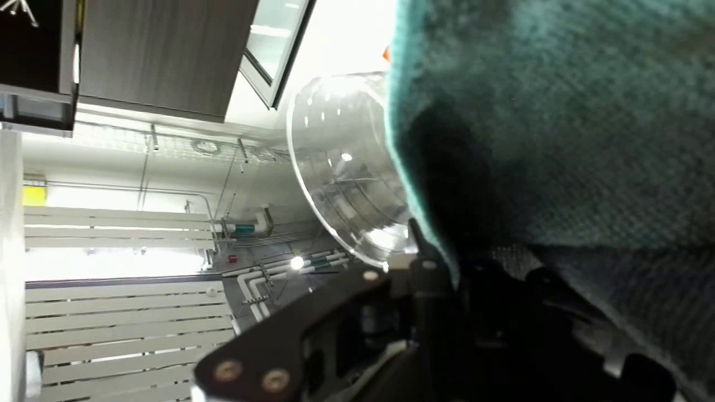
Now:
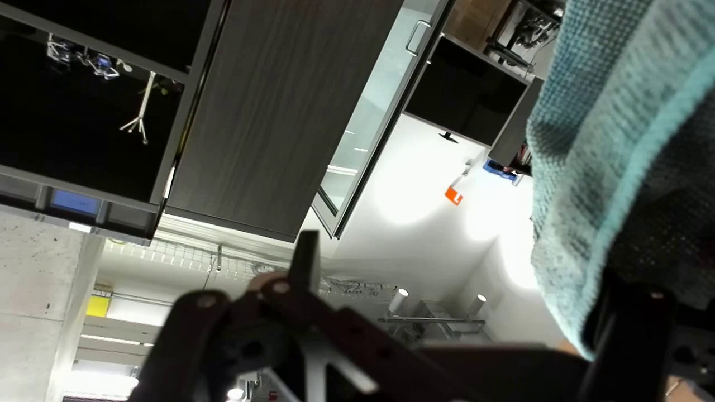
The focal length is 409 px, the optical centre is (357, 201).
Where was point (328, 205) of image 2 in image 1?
[262, 74]
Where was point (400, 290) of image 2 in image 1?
[343, 155]
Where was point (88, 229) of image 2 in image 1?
[0, 125]
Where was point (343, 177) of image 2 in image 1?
[275, 40]
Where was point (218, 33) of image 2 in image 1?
out of view
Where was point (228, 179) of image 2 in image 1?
[141, 62]
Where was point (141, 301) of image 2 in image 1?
[79, 187]
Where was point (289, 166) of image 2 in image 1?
[205, 44]
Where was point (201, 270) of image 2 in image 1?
[137, 151]
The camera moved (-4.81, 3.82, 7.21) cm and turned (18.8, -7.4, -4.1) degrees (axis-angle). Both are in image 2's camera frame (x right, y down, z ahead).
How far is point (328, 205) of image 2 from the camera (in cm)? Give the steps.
Same point in image 1: (262, 74)
Lens distortion: small
Without the rotation = (262, 74) rotated by (-18.8, 7.4, 4.1) degrees = (324, 209)
Disparity in x = 324 - 328 = -4 px, too small to triangulate
Estimated depth ≈ 433.7 cm
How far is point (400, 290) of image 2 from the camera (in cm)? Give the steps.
Same point in image 1: (343, 155)
Lens distortion: small
Without the rotation = (343, 155) rotated by (-18.8, 7.4, 4.1) degrees = (395, 292)
Disparity in x = 395 - 400 = -5 px, too small to triangulate
Estimated depth ≈ 496.1 cm
